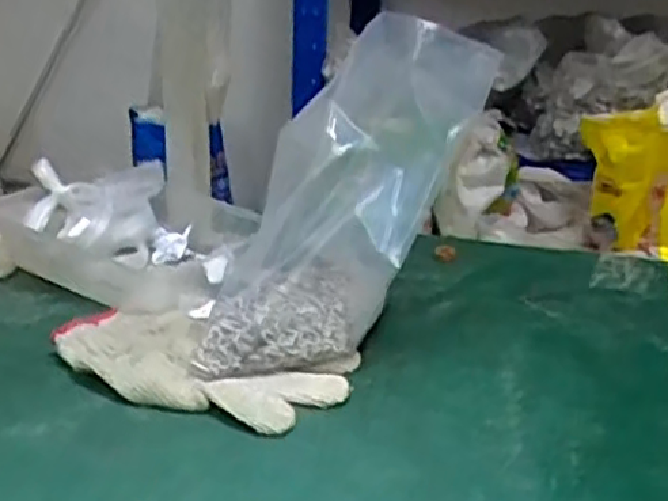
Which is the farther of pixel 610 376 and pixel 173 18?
pixel 173 18

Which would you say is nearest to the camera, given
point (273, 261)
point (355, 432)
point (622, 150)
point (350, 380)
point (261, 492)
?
point (261, 492)

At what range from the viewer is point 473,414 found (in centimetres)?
56.0

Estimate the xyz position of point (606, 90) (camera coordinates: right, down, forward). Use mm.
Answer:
(611, -360, 1910)

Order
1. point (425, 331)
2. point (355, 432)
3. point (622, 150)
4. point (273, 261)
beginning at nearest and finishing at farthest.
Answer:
1. point (355, 432)
2. point (425, 331)
3. point (273, 261)
4. point (622, 150)

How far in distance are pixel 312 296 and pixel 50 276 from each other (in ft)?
0.822

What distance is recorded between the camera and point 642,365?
625 mm

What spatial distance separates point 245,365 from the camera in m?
0.585

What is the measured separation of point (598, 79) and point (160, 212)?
146.7cm

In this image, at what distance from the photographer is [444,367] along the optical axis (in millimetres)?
618

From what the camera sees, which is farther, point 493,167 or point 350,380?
point 493,167

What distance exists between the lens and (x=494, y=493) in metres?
0.480

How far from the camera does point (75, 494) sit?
483mm

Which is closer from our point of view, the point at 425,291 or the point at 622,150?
the point at 425,291

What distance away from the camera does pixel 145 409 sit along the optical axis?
1.840 feet

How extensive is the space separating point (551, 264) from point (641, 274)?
0.271 feet

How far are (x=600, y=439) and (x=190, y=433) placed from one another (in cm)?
25.5

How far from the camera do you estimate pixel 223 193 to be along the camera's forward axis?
2603mm

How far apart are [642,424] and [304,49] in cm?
163.6

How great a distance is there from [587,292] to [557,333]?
0.097 meters

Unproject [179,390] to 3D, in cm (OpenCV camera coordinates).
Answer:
(-9.8, 8.9, 56.2)

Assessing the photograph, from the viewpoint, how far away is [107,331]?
2.078 ft

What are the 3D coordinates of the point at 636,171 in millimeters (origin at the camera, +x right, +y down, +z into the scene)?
(576, -150, 1623)
